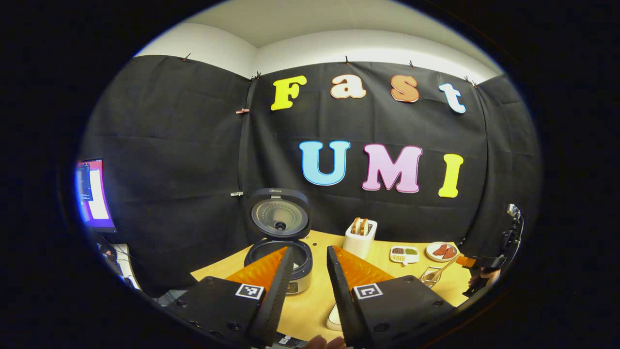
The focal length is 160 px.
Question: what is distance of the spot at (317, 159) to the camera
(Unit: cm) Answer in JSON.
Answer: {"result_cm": 101.0}

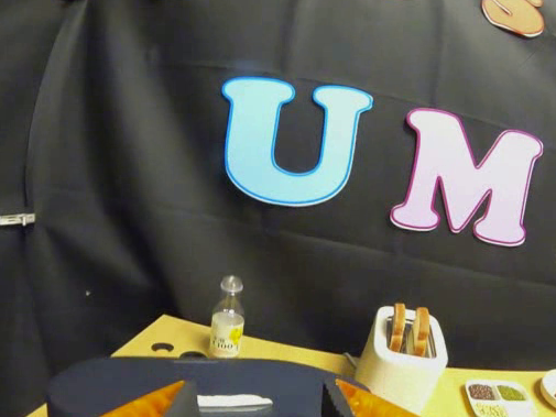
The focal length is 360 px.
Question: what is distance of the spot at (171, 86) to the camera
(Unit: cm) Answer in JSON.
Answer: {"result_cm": 80.0}

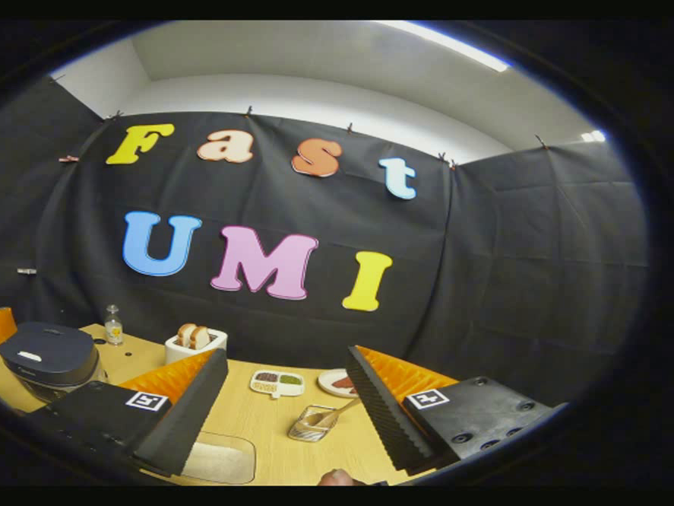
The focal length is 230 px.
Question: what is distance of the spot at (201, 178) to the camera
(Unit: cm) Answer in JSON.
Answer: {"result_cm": 73.0}

